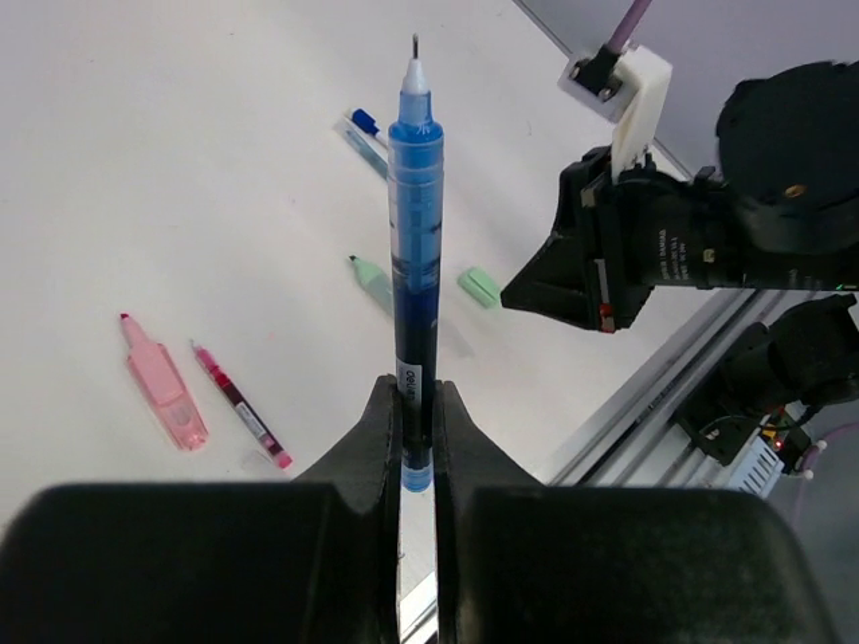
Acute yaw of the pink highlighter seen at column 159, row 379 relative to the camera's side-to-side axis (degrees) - 54 degrees
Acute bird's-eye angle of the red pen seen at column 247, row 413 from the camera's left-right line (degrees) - 47 degrees
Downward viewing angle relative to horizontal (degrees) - 57 degrees
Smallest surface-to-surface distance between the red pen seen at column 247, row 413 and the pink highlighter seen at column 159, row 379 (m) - 0.018 metres
